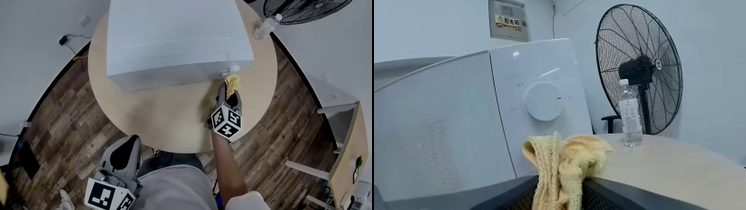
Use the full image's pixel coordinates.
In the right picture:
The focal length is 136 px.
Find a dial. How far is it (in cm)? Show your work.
Location: (543, 102)
Edge pixels: (522, 101), (562, 101)
Apparent size = 562 − 522 = 40 px
True size ≈ 3.8 cm
Depth = focal length × true size / apparent size = 136 × 3.8 / 40 = 12.9 cm
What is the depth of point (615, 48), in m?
0.774
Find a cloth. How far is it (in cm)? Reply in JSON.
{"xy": [561, 191], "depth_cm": 8.2}
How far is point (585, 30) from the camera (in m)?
1.424
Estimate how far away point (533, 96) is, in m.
0.126
